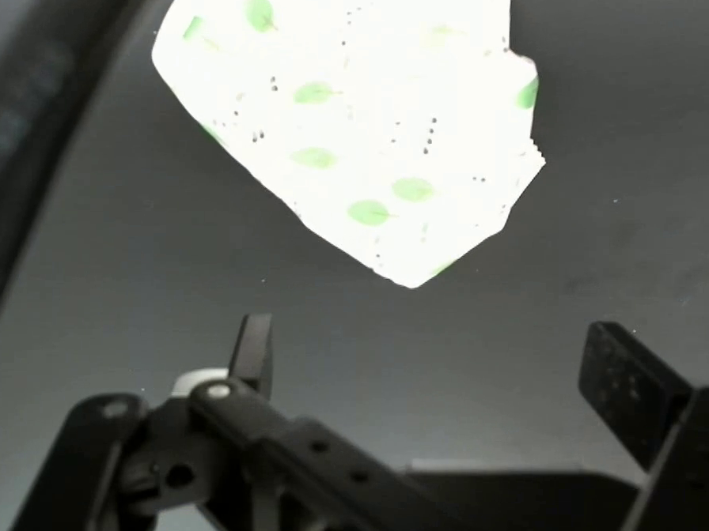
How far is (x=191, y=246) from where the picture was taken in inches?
11.79

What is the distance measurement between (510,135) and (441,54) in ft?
0.15

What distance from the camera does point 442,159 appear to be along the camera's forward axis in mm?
248

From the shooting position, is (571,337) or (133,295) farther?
(571,337)

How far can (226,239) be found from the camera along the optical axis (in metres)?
0.30

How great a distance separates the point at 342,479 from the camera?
0.08 meters

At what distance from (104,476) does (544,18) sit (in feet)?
0.80

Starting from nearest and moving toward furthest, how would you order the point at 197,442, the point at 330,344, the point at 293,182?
the point at 197,442 < the point at 293,182 < the point at 330,344

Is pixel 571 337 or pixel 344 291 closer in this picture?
pixel 344 291

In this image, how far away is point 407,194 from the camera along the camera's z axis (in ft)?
0.85

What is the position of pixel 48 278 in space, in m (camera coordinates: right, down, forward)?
(-0.166, 0.007, 0.306)

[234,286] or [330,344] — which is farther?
[330,344]

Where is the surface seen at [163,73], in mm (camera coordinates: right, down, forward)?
(-74, -74, 221)

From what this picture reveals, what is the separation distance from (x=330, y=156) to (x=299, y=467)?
178mm

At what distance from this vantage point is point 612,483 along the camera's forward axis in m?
0.10

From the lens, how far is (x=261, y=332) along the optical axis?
145 mm

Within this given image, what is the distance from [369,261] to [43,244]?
170 millimetres

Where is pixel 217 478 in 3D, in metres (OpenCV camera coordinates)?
(-0.027, 0.043, 0.114)

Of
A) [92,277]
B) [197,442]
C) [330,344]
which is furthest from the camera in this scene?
[330,344]

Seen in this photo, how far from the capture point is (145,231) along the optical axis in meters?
0.29

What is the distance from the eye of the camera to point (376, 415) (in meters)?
0.37

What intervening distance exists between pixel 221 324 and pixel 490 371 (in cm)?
16.3

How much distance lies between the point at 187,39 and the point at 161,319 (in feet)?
0.55
